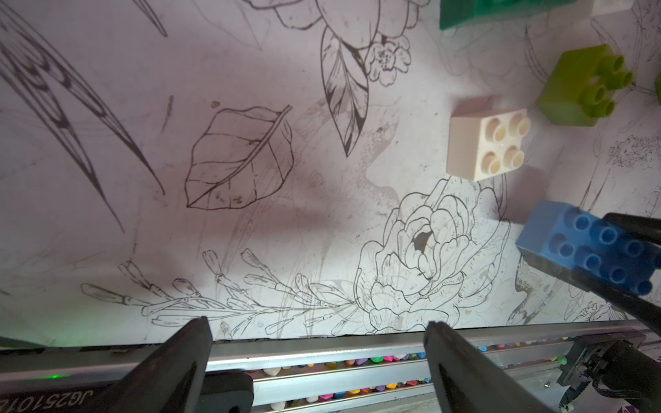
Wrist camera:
Operator: If grasping right here misses the blue brick near (565,237), should the retry be further to the left or right in the camera view?
Robot: right
Operator: With respect to the lime brick near (590,73), does a rightward slide of the gripper in the camera image move it away from it or toward it?
Robot: toward it
Operator: If you read the image row by row starting at the top edge, which of the blue brick near (565,237) or the lime brick near (590,73) comes up first?
Robot: the lime brick
Operator: With the gripper at the image centre, which of its sides is more likely to bump the blue brick near (565,237), left or right?
Robot: right
